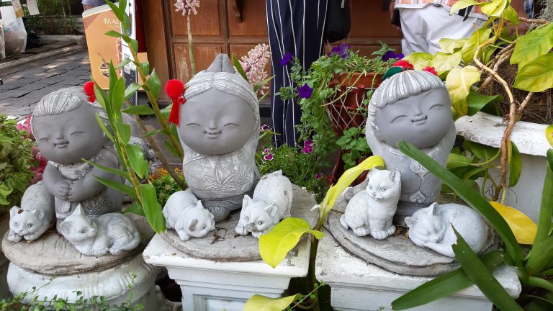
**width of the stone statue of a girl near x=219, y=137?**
0.20 m

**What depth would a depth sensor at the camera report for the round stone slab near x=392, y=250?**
1.65 m

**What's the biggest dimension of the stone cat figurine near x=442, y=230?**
0.20 m

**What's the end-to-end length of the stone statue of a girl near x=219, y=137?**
0.41 m

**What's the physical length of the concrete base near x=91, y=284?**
0.38 m

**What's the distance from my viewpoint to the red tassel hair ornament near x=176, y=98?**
1.71 m

